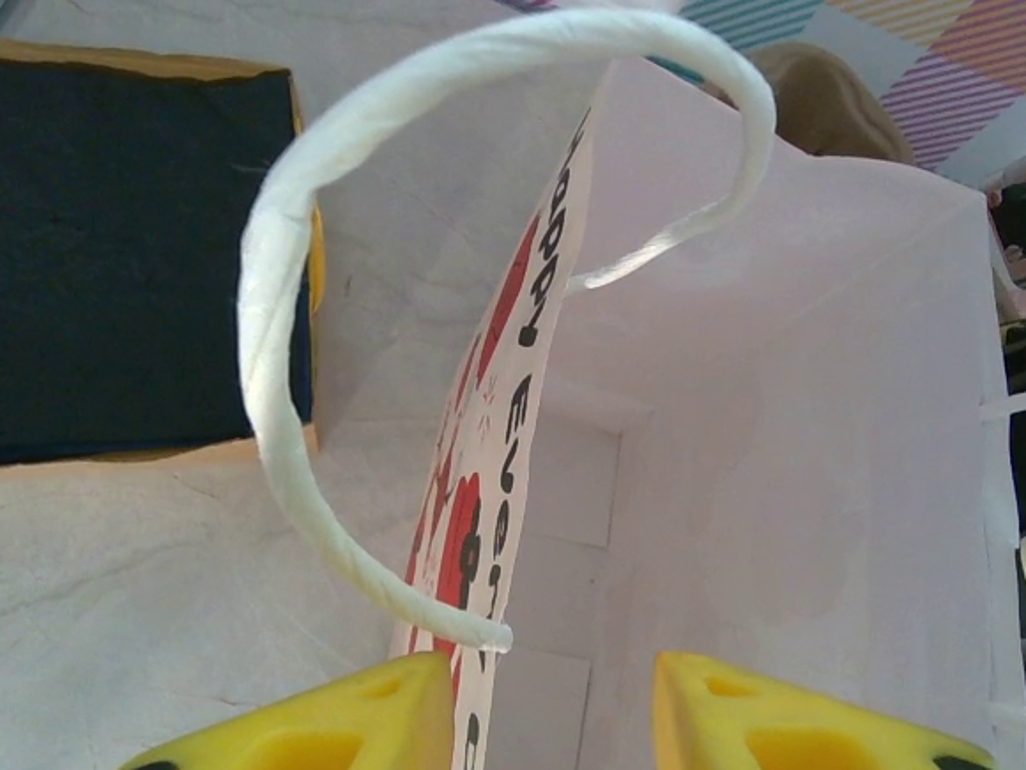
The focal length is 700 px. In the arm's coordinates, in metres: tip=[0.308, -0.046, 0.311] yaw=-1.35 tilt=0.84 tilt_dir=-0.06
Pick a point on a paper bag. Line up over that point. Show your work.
Paper bag: pixel (788, 443)
Spot straight below the gripper: (380, 679)
Gap right in the picture ≈ 0.123 m
Gap up in the picture ≈ 0.079 m
Picture right, in the arm's axes = (cos(yaw), sin(yaw)) = (cos(-1.35), sin(-1.35)) = (0.219, -0.976)
Picture up, in the arm's axes = (-sin(yaw), cos(yaw)) = (0.976, 0.219)
Move = gap right × picture right + gap up × picture up = 0.123 × (0.219, -0.976) + 0.079 × (0.976, 0.219) = (0.104, -0.103) m
Target = tip + move = (0.308, -0.046) + (0.104, -0.103) = (0.412, -0.149) m
Length of the move = √(0.104² + (-0.103)²) = 0.146 m
Lined up before moving (within 0.02 m)? 0.146 ≥ 0.02, so no
